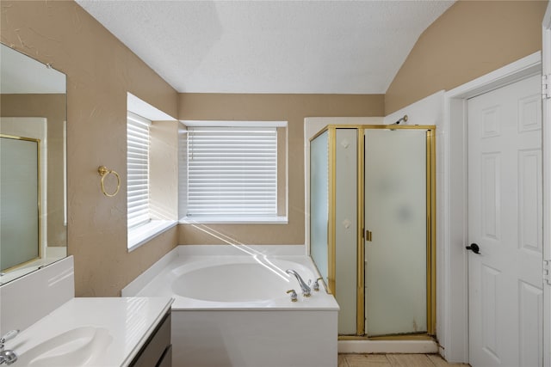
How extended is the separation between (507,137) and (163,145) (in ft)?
9.27

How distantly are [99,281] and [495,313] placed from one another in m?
2.45

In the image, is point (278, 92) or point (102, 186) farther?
point (278, 92)

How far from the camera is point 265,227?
9.13 feet

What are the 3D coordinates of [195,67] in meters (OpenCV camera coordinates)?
(-0.71, -1.04, 2.28)

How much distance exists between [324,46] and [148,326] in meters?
2.24

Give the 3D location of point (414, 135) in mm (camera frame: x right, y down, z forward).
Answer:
(1060, -368, 1945)

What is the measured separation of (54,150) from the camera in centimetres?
119

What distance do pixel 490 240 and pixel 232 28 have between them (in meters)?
2.31

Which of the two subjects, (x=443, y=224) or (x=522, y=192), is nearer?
(x=522, y=192)

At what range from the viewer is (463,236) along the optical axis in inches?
70.9

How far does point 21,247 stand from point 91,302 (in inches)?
15.8

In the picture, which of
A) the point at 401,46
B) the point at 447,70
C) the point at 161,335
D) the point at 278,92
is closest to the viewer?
the point at 161,335

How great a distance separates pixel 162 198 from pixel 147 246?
2.33 ft

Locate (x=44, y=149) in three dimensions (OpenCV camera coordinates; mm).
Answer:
(-1029, -153, 1136)

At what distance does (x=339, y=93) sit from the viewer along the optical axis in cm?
271

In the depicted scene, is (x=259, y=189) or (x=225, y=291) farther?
(x=259, y=189)

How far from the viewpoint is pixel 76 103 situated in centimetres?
134

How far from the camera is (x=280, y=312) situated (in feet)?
5.57

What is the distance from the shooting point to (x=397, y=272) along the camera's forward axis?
1958mm

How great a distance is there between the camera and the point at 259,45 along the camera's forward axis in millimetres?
2096

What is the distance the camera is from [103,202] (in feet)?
5.10

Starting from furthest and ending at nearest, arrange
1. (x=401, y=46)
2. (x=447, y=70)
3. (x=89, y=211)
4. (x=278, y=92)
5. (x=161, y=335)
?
(x=278, y=92)
(x=401, y=46)
(x=447, y=70)
(x=89, y=211)
(x=161, y=335)
